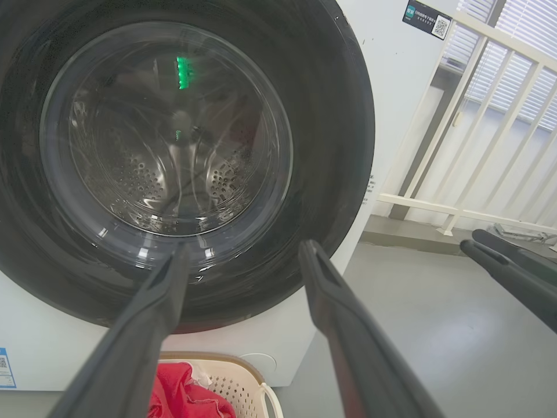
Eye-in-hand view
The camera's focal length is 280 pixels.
Give an estimate of the distance between the spot at x=462, y=165 and the white railing at x=505, y=110.
0.35 m
